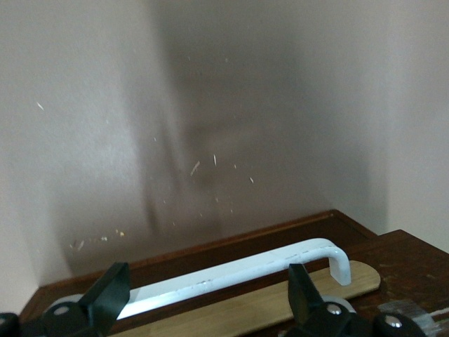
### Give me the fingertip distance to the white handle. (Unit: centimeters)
2.2 centimetres

